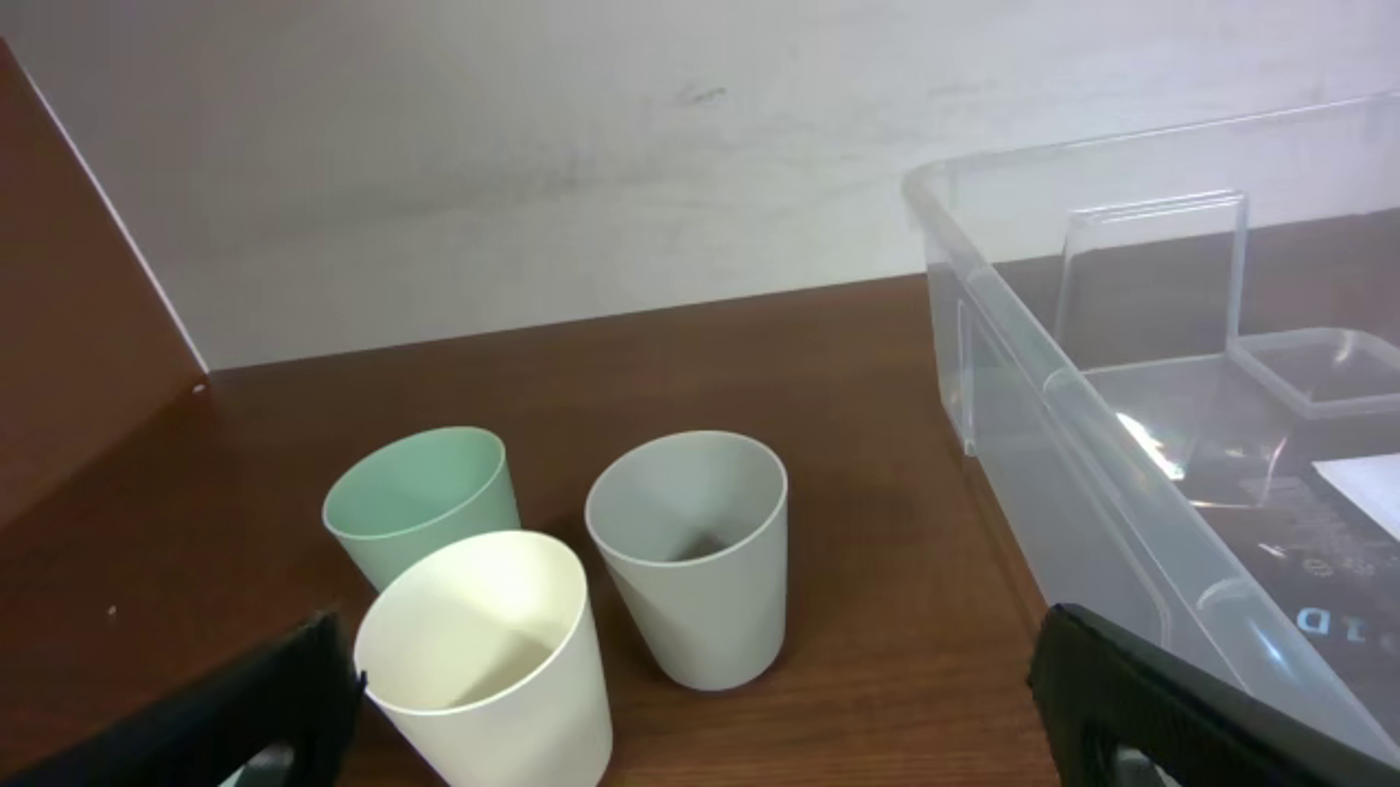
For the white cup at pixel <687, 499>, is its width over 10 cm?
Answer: No.
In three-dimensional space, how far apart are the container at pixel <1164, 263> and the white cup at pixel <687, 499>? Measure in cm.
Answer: About 30.3 cm.
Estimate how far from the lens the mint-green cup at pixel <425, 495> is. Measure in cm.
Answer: About 34.5 cm.
